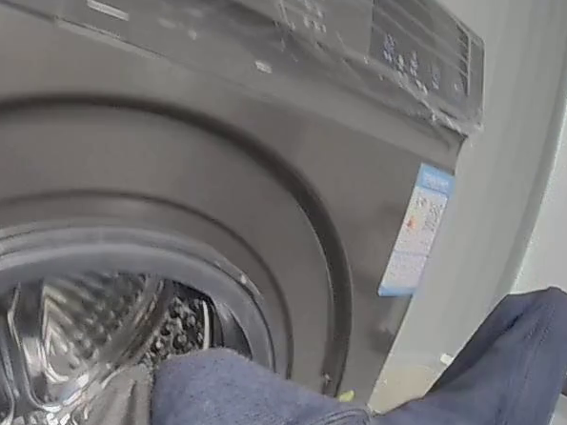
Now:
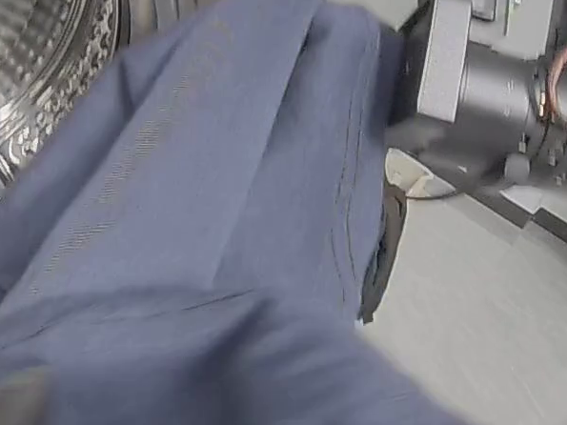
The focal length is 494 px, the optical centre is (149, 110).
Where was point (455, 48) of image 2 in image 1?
moved
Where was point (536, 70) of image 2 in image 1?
moved
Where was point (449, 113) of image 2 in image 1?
moved
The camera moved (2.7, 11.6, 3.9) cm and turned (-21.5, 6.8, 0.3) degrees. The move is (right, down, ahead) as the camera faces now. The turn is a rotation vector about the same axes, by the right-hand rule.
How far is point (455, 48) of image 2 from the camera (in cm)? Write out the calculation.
Same point in image 1: it moved, so can't triangulate
Depth by eye ≈ 17.0 cm
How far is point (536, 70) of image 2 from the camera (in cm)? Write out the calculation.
Same point in image 1: it moved, so can't triangulate
Depth by eye ≈ 16.9 cm
